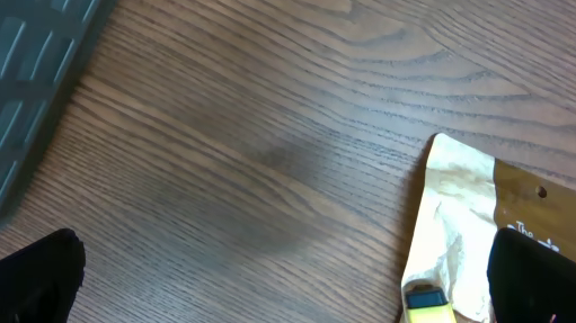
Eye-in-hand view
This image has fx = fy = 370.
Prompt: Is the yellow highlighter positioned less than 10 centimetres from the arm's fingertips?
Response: no

